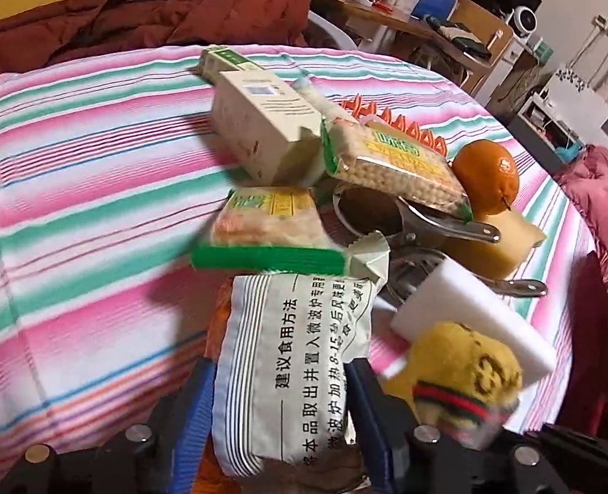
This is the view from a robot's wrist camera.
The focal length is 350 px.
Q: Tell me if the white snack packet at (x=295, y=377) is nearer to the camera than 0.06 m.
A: no
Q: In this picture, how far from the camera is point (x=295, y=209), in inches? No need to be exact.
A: 7 in
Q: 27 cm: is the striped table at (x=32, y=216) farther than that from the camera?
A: no
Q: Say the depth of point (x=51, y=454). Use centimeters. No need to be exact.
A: 5 cm
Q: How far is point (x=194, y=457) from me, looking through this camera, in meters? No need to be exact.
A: 0.07 m
